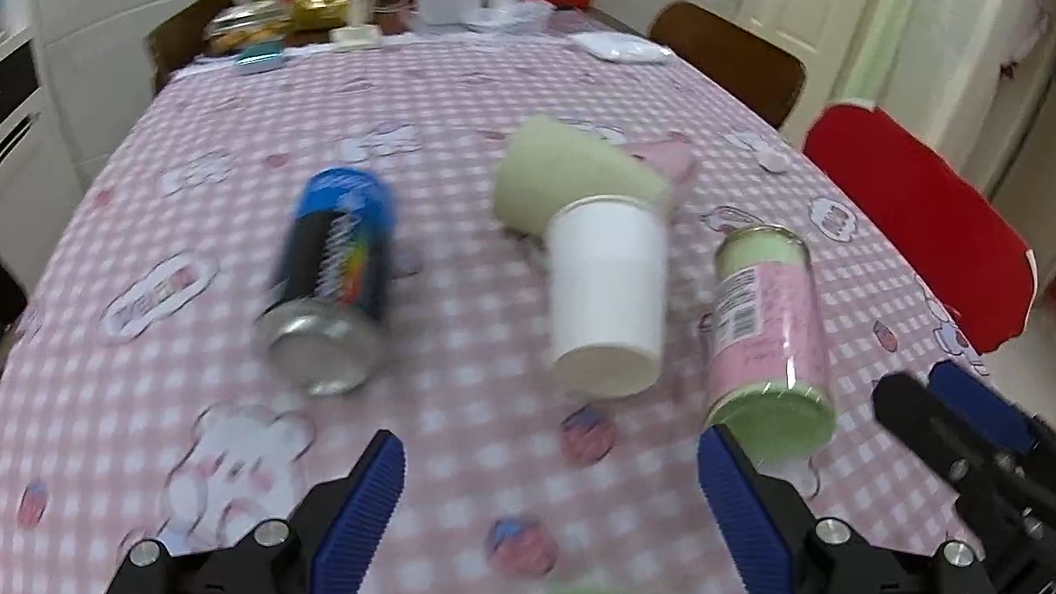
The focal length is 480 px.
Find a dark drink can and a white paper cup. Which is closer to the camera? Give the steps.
Dark drink can: pixel (321, 324), depth ≈ 18.3 cm
White paper cup: pixel (607, 243), depth ≈ 23.8 cm
Depths: 18.3 < 23.8
Answer: dark drink can
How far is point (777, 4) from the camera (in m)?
1.756
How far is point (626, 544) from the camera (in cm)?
19.6
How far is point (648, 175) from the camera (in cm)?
28.3
